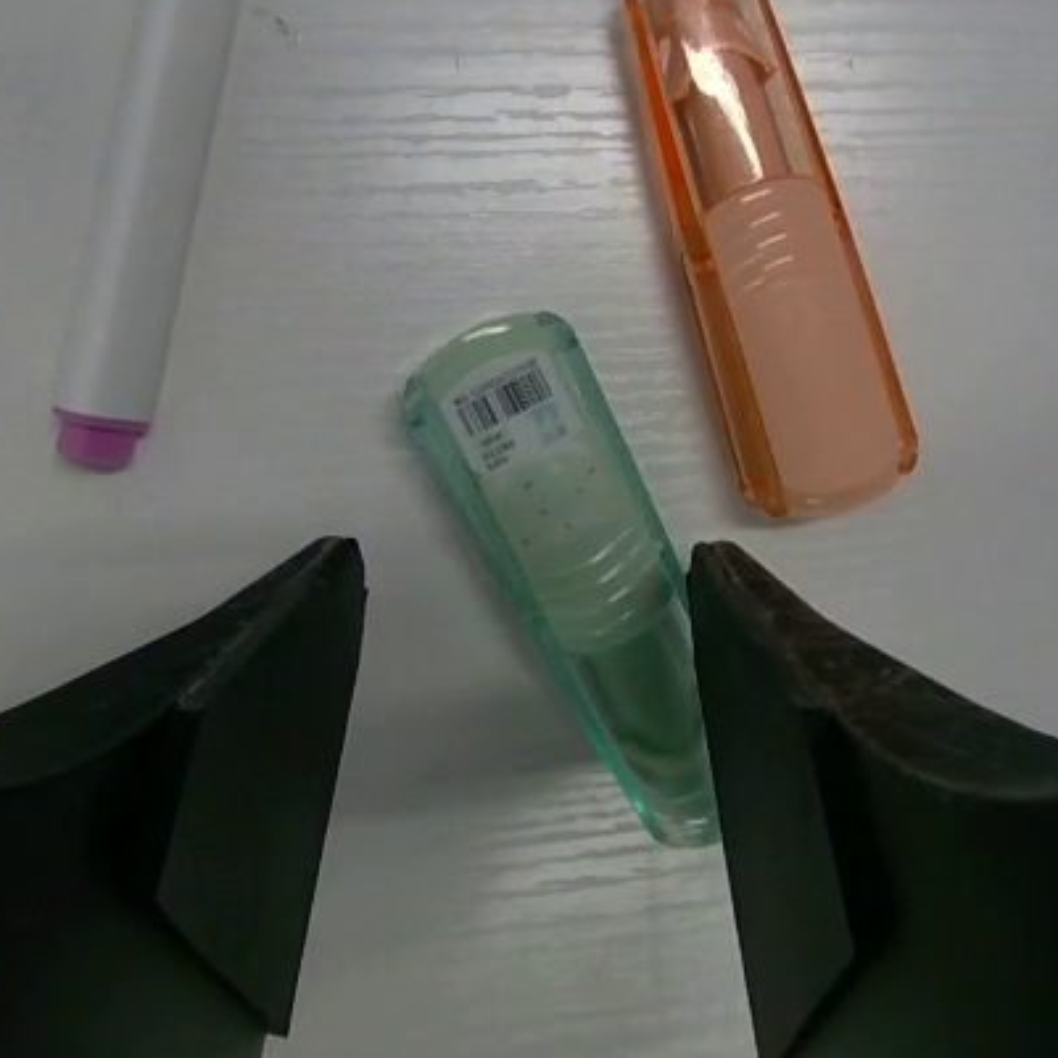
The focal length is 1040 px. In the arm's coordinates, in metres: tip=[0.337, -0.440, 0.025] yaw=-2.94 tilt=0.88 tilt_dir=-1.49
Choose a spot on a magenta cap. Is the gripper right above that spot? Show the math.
Magenta cap: at (98, 444)
Going straight down, the gripper lands at: (521, 559)
Offset right in the picture ≈ -0.059 m
Offset up in the picture ≈ 0.017 m
Picture right, in the arm's axes = (cos(yaw), sin(yaw)) = (cos(-2.94), sin(-2.94)) = (-0.980, -0.200)
Picture up, in the arm's axes = (-sin(yaw), cos(yaw)) = (0.200, -0.980)
Move = offset right × picture right + offset up × picture up = -0.059 × (-0.980, -0.200) + 0.017 × (0.200, -0.980) = (0.061, -0.005) m
Goal = tip + move = (0.337, -0.440) + (0.061, -0.005) = (0.398, -0.445) m
Distance to move = √(0.061² + (-0.005)²) = 0.061 m
Lined up (within 0.02 m)? 0.061 ≥ 0.02, so no
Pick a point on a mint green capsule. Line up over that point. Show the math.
Mint green capsule: at (505, 407)
Going straight down, the gripper lands at: (521, 559)
Offset right in the picture ≈ -0.003 m
Offset up in the picture ≈ 0.022 m
Picture right, in the arm's axes = (cos(yaw), sin(yaw)) = (cos(-2.94), sin(-2.94)) = (-0.980, -0.200)
Picture up, in the arm's axes = (-sin(yaw), cos(yaw)) = (0.200, -0.980)
Move = offset right × picture right + offset up × picture up = -0.003 × (-0.980, -0.200) + 0.022 × (0.200, -0.980) = (0.007, -0.021) m
Goal = tip + move = (0.337, -0.440) + (0.007, -0.021) = (0.344, -0.461) m
Distance to move = √(0.007² + (-0.021)²) = 0.022 m
Lined up already (within 0.02 m)? 0.022 ≥ 0.02, so no
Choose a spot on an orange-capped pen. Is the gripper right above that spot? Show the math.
Orange-capped pen: at (821, 431)
Going straight down, the gripper lands at: (521, 559)
Offset right in the picture ≈ 0.042 m
Offset up in the picture ≈ 0.019 m
Picture right, in the arm's axes = (cos(yaw), sin(yaw)) = (cos(-2.94), sin(-2.94)) = (-0.980, -0.200)
Picture up, in the arm's axes = (-sin(yaw), cos(yaw)) = (0.200, -0.980)
Move = offset right × picture right + offset up × picture up = 0.042 × (-0.980, -0.200) + 0.019 × (0.200, -0.980) = (-0.037, -0.027) m
Goal = tip + move = (0.337, -0.440) + (-0.037, -0.027) = (0.300, -0.467) m
Distance to move = √((-0.037)² + (-0.027)²) = 0.046 m
Lined up (within 0.02 m)? 0.046 ≥ 0.02, so no
